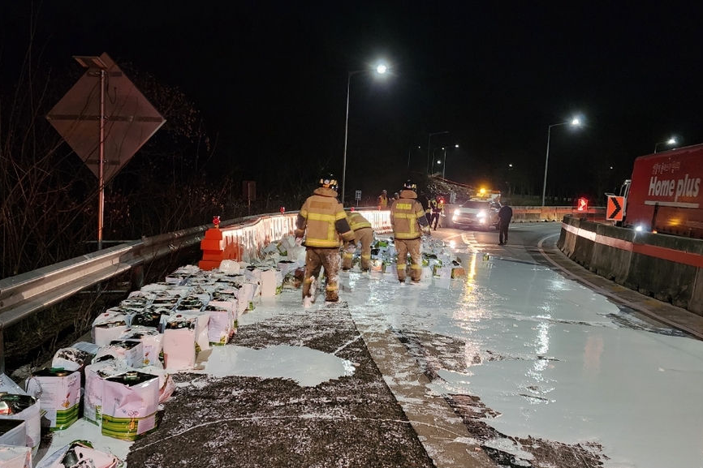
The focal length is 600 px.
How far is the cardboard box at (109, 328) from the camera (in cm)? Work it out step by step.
Opposite edges: (92, 336), (132, 314)
Real size ≈ 35.7 cm
Size in pixels = √((132 - 92)² + (336 - 314)²) = 46 px
Depth = focal length · real size / size in pixels = 600 · 35.7 / 46 = 465.7 cm
